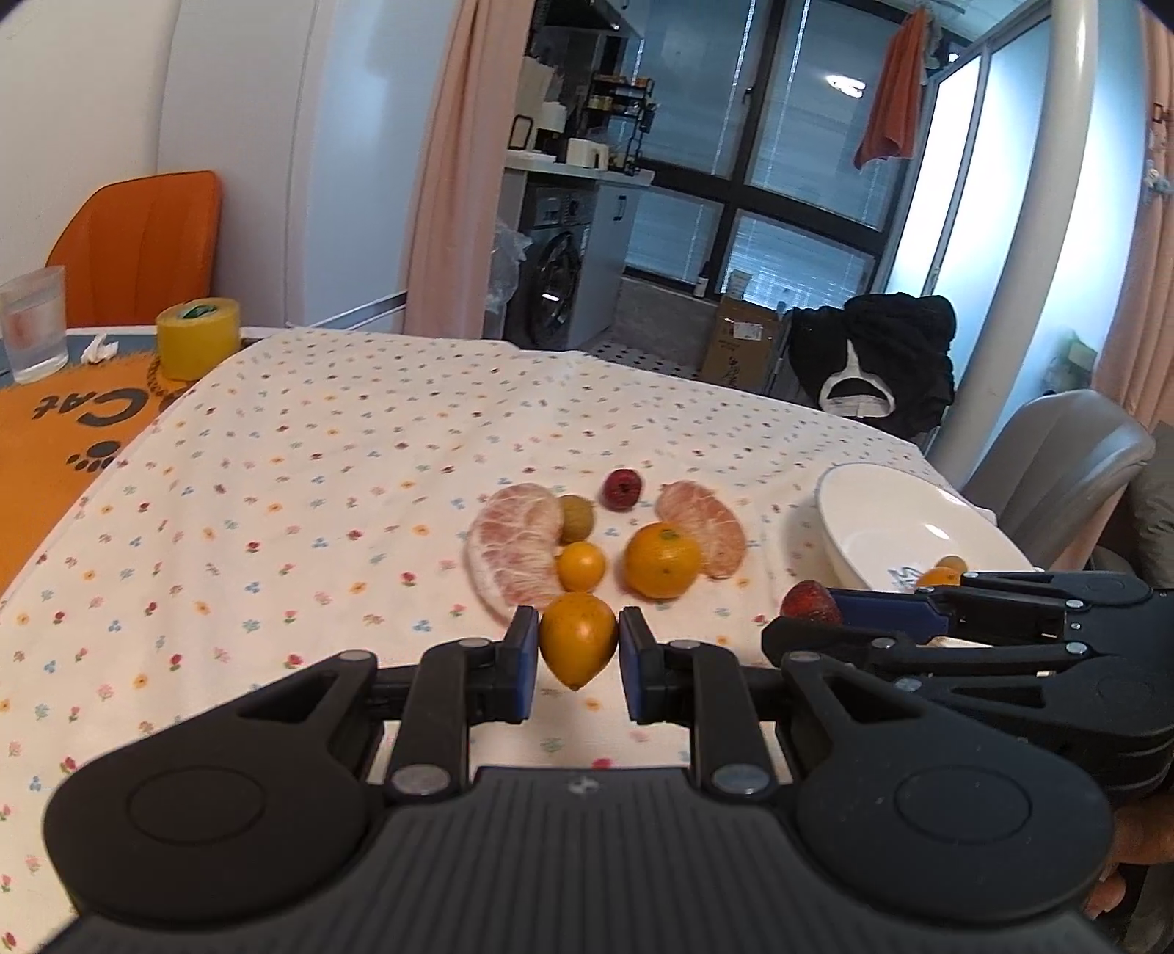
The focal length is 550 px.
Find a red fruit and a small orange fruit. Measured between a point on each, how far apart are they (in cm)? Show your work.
Red fruit: pixel (808, 601), depth ≈ 18.3 cm
Small orange fruit: pixel (662, 561), depth ≈ 25.7 cm
Difference in the image plane ≈ 4.4 cm
Depth difference = 25.7 - 18.3 = 7.4 cm
Distance = √(difference in the image plane² + depth difference²) = √(4.4² + 7.4²) = 8.6 cm
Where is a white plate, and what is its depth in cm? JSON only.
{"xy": [890, 525], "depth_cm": 35.6}
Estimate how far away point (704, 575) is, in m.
0.296
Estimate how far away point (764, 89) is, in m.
2.033
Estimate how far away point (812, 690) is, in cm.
8.1
